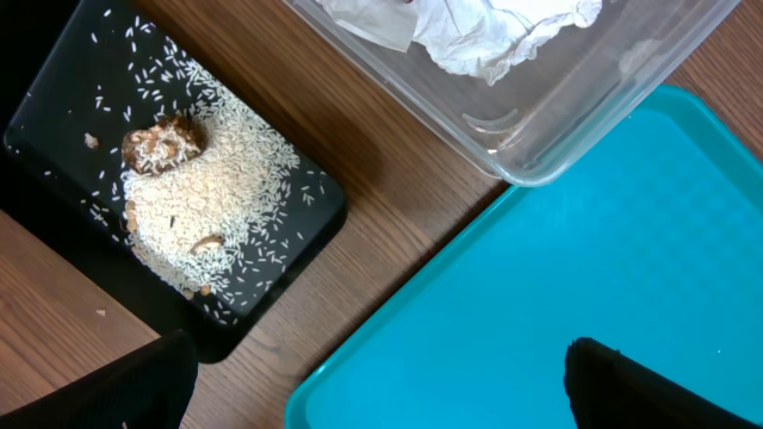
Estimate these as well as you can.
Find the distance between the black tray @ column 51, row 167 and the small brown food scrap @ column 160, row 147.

11.9 centimeters

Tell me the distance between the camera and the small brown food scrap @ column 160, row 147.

28.4 centimeters

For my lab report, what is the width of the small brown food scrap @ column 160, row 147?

3.2 centimeters

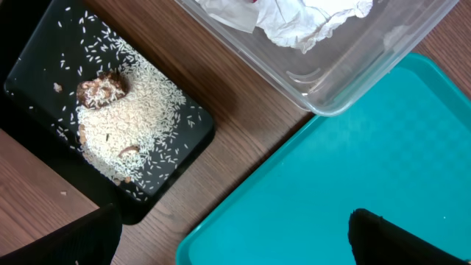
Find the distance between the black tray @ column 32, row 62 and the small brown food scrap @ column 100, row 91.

11.7 centimeters

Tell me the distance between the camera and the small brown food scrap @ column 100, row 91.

28.4 centimeters

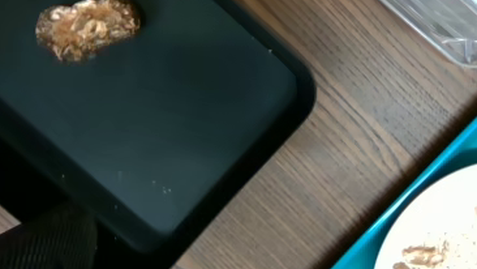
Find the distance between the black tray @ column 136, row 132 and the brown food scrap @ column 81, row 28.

7.9 centimeters

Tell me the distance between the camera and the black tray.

29.6 centimeters

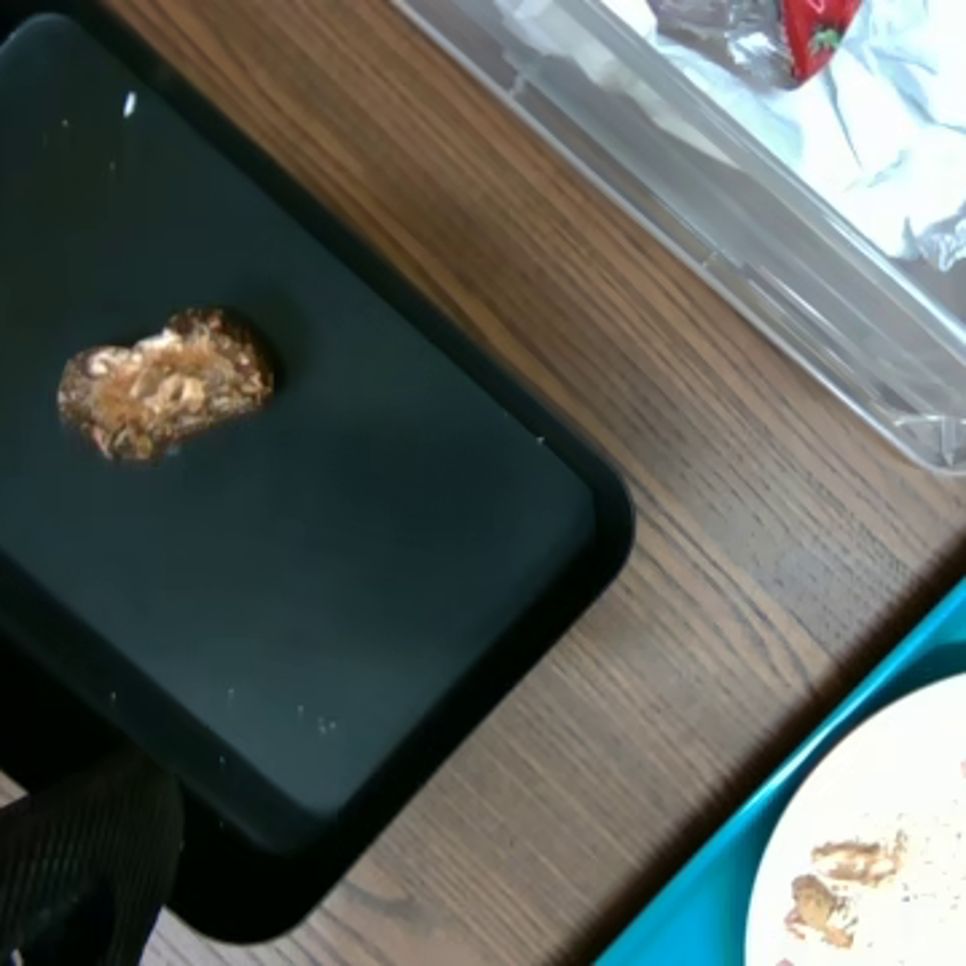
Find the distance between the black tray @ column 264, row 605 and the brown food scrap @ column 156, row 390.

7.9 centimeters

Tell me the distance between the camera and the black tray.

29.6 centimeters

